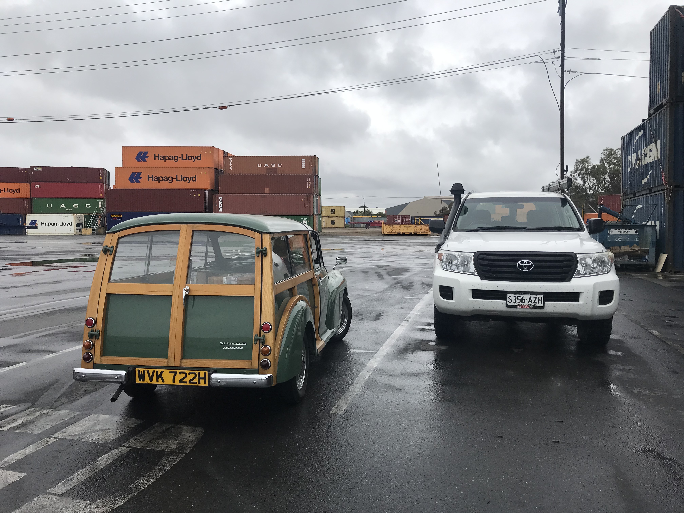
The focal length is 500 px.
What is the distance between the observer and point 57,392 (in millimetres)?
4719

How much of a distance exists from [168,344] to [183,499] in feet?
4.03

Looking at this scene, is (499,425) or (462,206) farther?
(462,206)

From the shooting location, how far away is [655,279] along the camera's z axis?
14359mm

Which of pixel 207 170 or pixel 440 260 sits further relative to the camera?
pixel 207 170

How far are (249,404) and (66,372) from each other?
2318 mm

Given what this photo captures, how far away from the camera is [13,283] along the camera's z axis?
13336 mm

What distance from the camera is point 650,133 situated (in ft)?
55.7

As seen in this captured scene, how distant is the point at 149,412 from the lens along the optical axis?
4203 millimetres

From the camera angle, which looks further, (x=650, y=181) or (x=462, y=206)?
(x=650, y=181)

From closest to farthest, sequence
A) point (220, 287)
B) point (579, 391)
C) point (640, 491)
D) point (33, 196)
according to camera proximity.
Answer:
point (640, 491)
point (220, 287)
point (579, 391)
point (33, 196)

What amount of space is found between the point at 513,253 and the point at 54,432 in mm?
4770

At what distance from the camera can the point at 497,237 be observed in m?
6.29

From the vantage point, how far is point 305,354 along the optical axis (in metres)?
4.50

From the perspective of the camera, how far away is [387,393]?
4.67m

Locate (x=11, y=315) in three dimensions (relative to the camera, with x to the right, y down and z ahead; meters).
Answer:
(-5.73, 1.03, 8.70)

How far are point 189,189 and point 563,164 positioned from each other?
1326 inches

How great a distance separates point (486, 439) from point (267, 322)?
180 cm

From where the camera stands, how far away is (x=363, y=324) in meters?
7.89

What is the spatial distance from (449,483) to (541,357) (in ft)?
10.8

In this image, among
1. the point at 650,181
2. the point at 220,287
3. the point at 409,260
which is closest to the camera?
the point at 220,287

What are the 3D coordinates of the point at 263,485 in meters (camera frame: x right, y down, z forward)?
(-0.47, 1.37, 3.00)

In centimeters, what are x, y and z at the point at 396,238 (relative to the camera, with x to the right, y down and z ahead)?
(608, -201, 5600)
